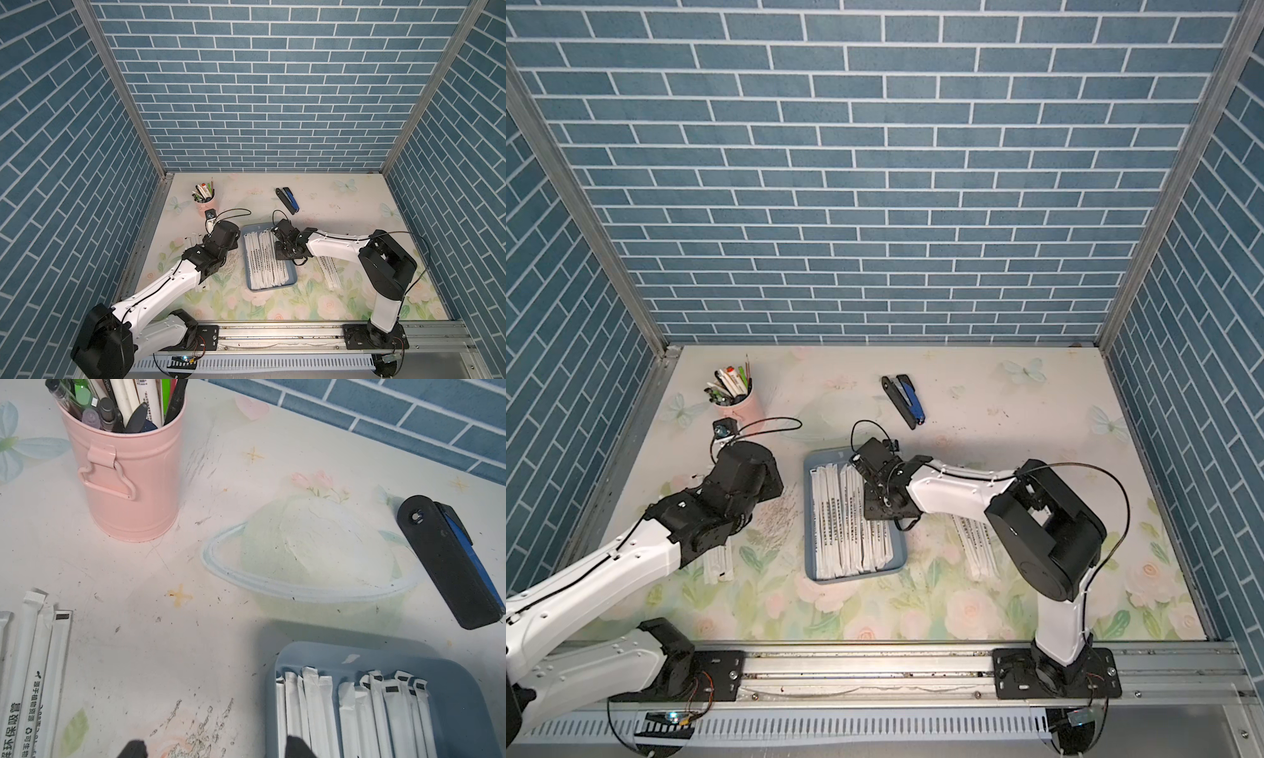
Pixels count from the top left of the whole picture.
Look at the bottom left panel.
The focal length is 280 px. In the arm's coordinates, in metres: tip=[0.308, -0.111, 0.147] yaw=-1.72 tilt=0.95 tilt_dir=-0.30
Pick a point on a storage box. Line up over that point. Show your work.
Storage box: at (319, 659)
Where the gripper would land: (176, 737)
Error right in the image ≈ 0.121 m
Error up in the image ≈ 0.058 m
Image right, in the arm's axes = (cos(yaw), sin(yaw)) = (cos(-1.72), sin(-1.72)) = (-0.149, -0.989)
Image up, in the arm's axes = (-sin(yaw), cos(yaw)) = (0.989, -0.149)
Move = error right × image right + error up × image up = 0.121 × (-0.149, -0.989) + 0.058 × (0.989, -0.149) = (0.039, -0.128) m
Target = tip + move = (0.308, -0.111) + (0.039, -0.128) = (0.347, -0.239) m
Distance to move = √(0.039² + (-0.128)²) = 0.134 m
Lined up to begin with (within 0.02 m)? 0.134 ≥ 0.02, so no
